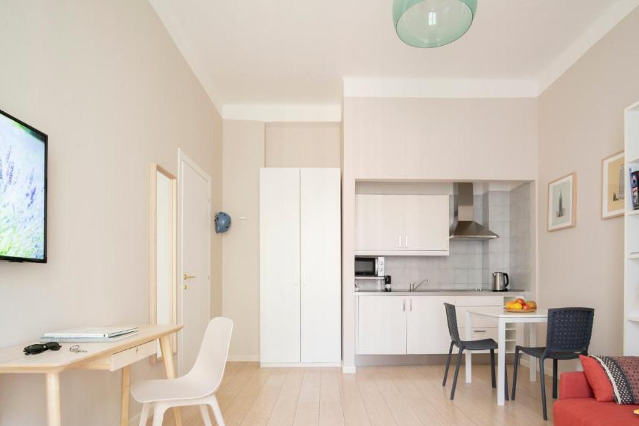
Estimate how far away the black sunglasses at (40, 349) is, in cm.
167.2
